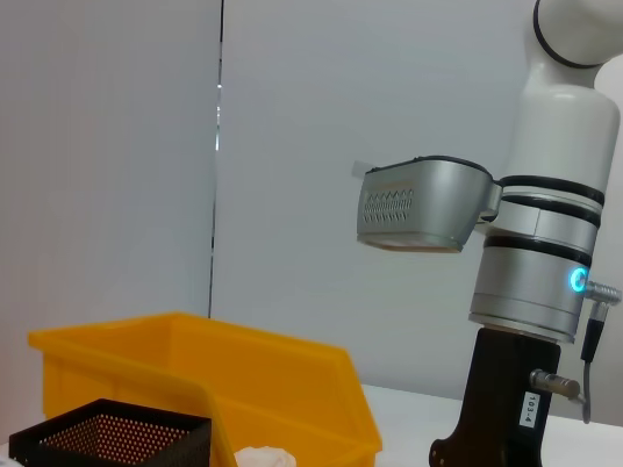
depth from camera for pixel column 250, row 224 In camera coordinates, pixel column 250, row 224 has a depth of 37.0 inches.
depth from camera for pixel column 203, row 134 In camera coordinates, pixel column 203, row 134 has a depth of 36.1 inches.
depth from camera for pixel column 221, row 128 In camera coordinates, pixel column 221, row 128 has a depth of 37.3 inches.
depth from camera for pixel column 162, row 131 In camera coordinates, pixel column 162, row 131 has a depth of 32.5 inches.
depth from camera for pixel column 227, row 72 In camera coordinates, pixel column 227, row 72 has a depth of 37.1 inches.
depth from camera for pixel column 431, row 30 In camera coordinates, pixel column 431, row 30 has a depth of 34.0 inches.
